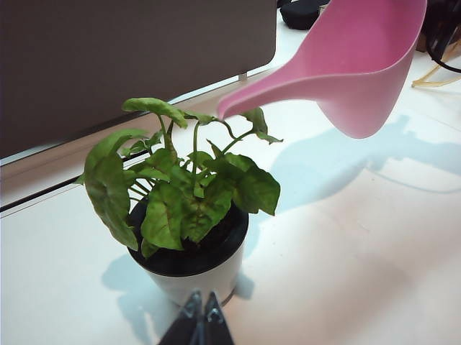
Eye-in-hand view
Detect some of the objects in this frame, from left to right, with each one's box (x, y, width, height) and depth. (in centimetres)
1. dark gray panel: [0, 0, 276, 157], 59.6 cm
2. potted green plant: [79, 98, 202, 206], 26.9 cm
3. black object: [128, 202, 121, 75], 33.0 cm
4. black object: [280, 0, 49, 30], 106.0 cm

